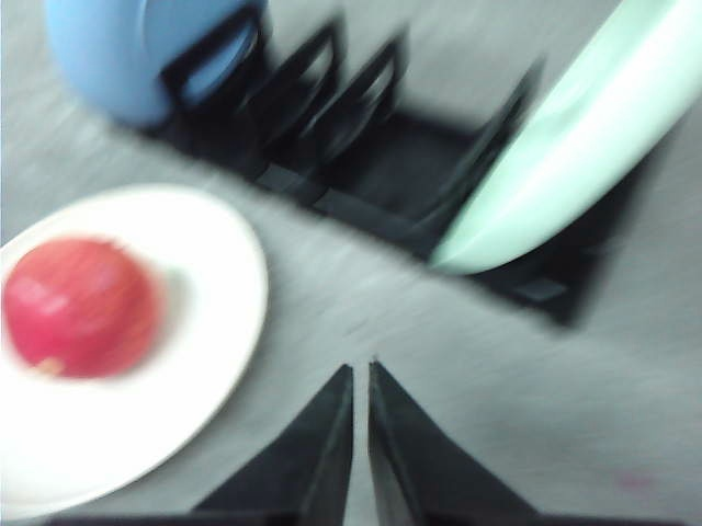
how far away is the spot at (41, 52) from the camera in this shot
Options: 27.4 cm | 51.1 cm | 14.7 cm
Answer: 51.1 cm
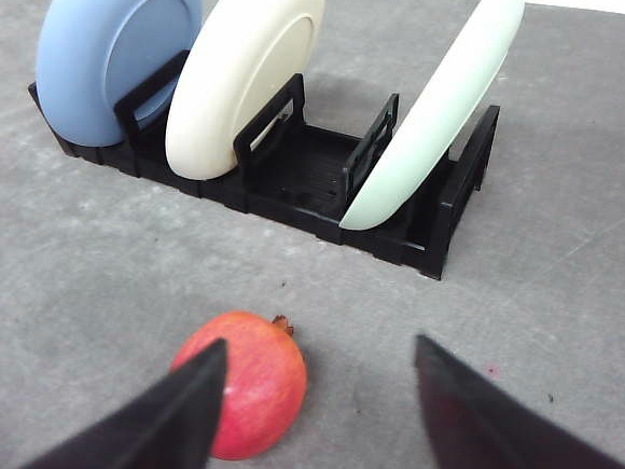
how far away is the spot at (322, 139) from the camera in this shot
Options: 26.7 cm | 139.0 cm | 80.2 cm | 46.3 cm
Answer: 46.3 cm
